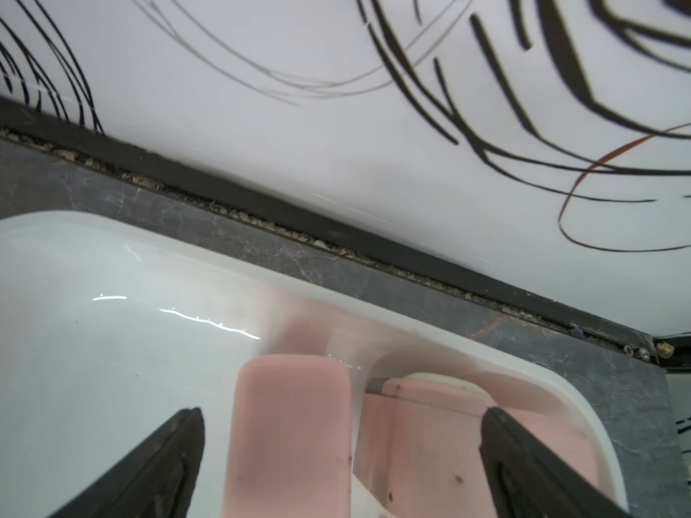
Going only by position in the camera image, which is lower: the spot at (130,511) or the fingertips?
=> the spot at (130,511)
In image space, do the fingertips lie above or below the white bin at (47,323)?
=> below
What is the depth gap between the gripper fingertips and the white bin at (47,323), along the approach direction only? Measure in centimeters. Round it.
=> 6 centimeters
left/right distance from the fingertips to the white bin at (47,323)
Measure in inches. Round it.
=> 6 inches to the left
